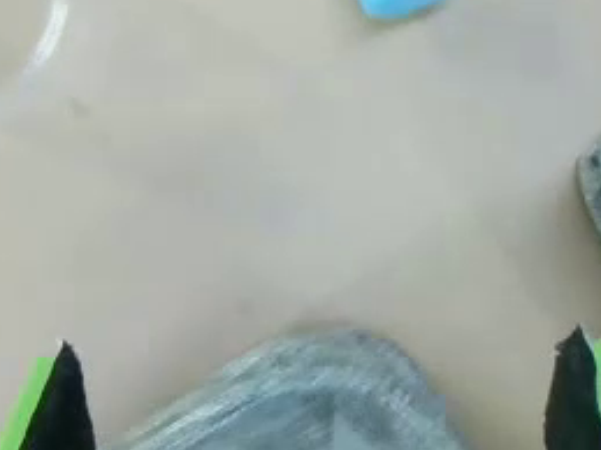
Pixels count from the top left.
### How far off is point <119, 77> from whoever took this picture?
The depth is 11.3 in.

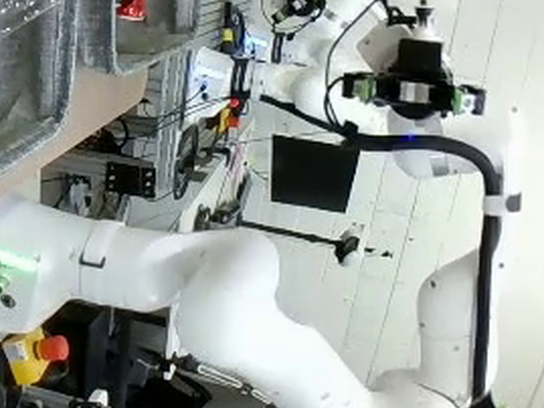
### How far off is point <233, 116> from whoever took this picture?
The depth is 96.5 in.

